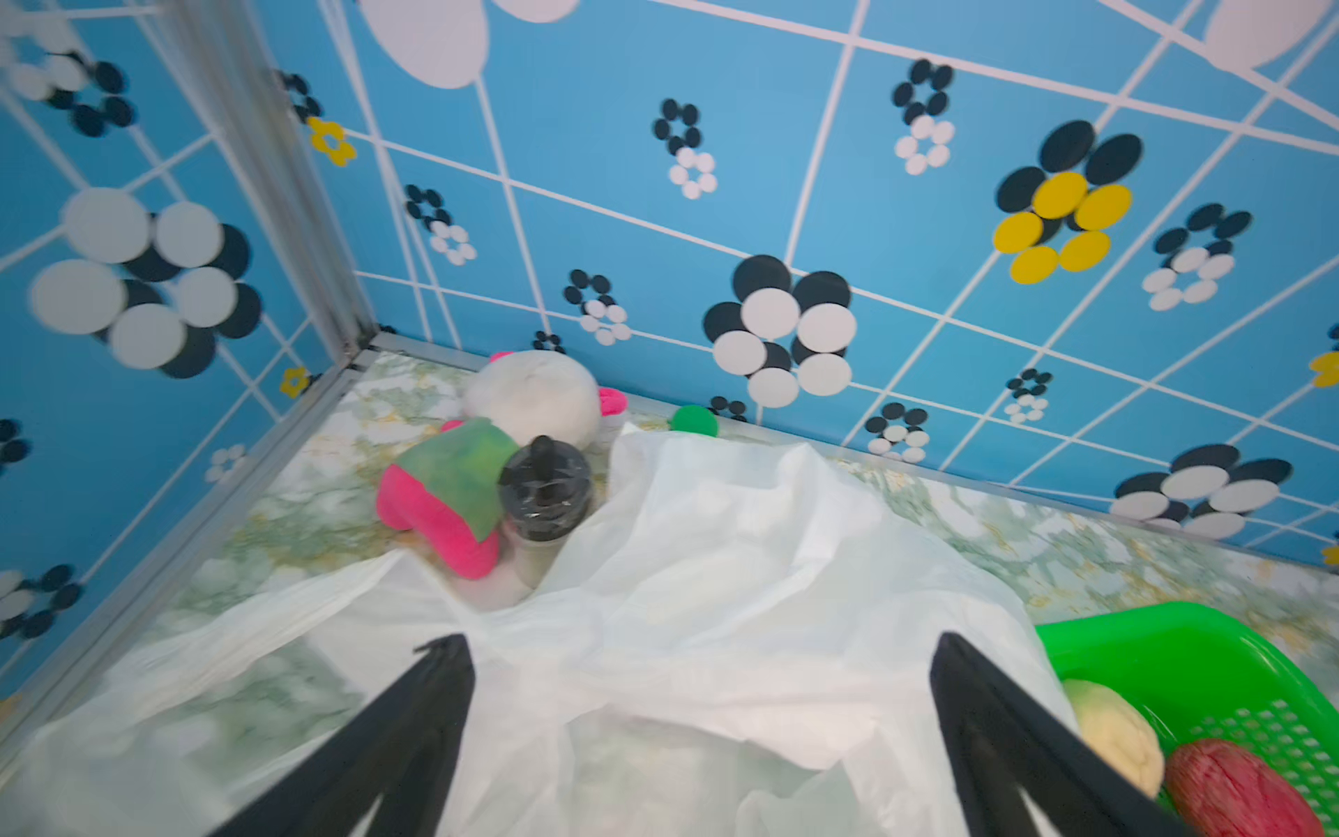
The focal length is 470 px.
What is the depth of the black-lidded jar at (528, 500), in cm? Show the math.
True span ≈ 5.8 cm
Opposite edges: (499, 480), (572, 530)
Apparent span = √((572 - 499)² + (530 - 480)²) = 88 px
Distance from the camera = focal length × true span / apparent span = 470 × 5.8 / 88 = 31.0 cm
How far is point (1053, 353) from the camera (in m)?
0.447
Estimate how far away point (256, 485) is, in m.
0.401
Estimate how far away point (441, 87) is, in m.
0.362
